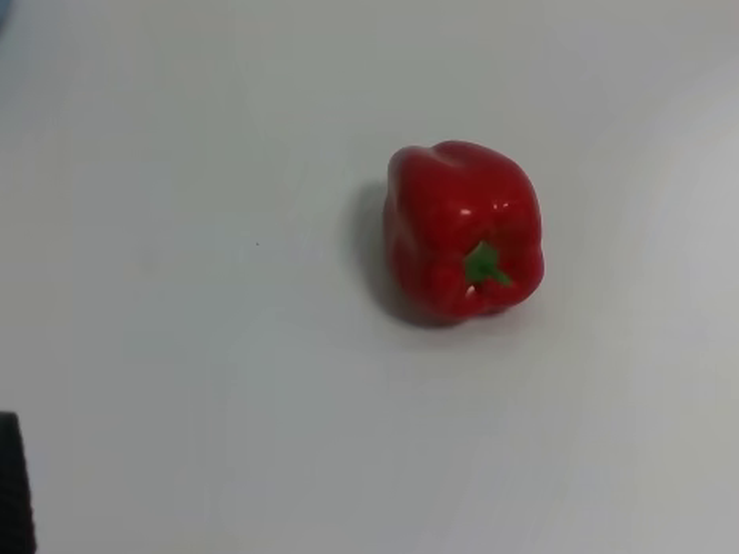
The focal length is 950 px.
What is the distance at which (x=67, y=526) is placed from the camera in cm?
39.2

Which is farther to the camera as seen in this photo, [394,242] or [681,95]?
[681,95]

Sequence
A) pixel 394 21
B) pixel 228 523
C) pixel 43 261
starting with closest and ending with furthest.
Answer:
pixel 228 523 → pixel 43 261 → pixel 394 21

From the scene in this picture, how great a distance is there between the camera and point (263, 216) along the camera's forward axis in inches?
19.41

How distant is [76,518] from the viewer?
39.4 centimetres

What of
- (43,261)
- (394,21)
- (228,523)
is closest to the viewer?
(228,523)

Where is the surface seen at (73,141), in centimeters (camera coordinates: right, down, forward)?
(-16.2, -7.4, 52.2)

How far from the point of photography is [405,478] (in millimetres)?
407

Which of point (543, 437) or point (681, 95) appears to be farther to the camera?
point (681, 95)

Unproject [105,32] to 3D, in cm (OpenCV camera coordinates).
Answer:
(-16.0, -14.8, 57.6)

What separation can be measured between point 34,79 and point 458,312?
291 mm

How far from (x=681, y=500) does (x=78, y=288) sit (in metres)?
0.290

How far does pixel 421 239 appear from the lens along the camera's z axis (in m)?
0.424

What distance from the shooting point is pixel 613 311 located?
1.512 feet

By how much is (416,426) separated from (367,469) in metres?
0.030

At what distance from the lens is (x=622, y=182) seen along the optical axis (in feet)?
1.677

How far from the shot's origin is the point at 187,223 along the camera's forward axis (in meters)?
0.488

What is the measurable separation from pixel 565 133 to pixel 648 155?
46 millimetres

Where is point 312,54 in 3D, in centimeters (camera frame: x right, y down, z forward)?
(-3.4, -13.4, 56.9)

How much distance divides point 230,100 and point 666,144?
247 millimetres

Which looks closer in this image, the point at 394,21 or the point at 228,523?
the point at 228,523

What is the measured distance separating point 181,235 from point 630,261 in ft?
0.745

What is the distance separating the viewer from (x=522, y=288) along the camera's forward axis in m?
0.440
